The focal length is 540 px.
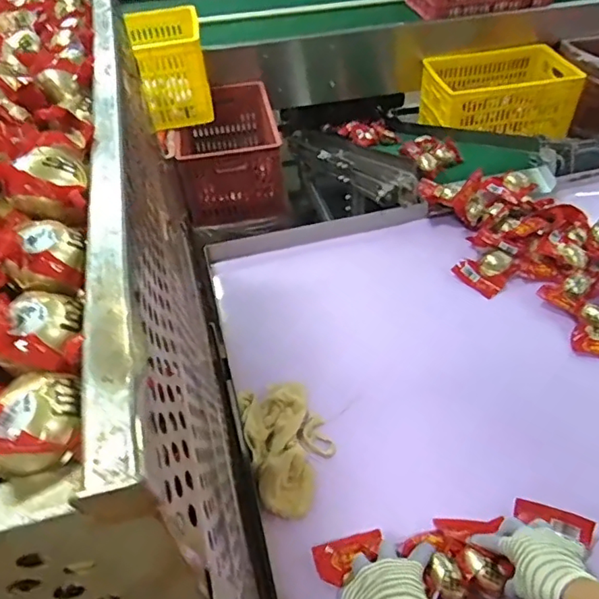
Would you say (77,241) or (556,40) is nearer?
(77,241)

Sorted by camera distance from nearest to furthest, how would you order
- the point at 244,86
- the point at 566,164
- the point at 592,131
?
1. the point at 566,164
2. the point at 244,86
3. the point at 592,131

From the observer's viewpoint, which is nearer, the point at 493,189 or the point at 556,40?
the point at 493,189

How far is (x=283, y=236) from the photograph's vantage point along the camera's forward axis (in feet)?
3.831

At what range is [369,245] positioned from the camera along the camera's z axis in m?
1.144

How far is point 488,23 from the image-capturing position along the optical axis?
210.4 centimetres

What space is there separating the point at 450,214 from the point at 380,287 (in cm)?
26.9

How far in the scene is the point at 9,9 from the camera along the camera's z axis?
0.558 meters

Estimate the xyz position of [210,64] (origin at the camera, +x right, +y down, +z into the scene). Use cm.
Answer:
(-33.8, -89.5, 205.7)

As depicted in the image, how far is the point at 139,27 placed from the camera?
1.768 meters

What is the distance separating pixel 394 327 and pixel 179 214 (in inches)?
33.88

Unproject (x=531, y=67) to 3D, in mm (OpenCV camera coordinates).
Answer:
(957, -960, 2232)

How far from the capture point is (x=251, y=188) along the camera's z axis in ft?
5.555

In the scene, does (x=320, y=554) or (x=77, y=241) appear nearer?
(x=77, y=241)

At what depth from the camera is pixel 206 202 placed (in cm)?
167.4

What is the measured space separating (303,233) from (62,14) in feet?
2.175

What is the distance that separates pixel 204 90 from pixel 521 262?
43.99 inches

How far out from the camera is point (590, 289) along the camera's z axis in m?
1.018

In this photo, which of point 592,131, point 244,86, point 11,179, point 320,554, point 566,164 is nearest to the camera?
point 11,179

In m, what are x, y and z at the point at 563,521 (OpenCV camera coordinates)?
(0.348, 0.293, 0.713)

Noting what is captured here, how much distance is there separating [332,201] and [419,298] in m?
1.205

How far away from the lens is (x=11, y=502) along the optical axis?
0.195 metres

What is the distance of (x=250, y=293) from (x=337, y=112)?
5.178ft
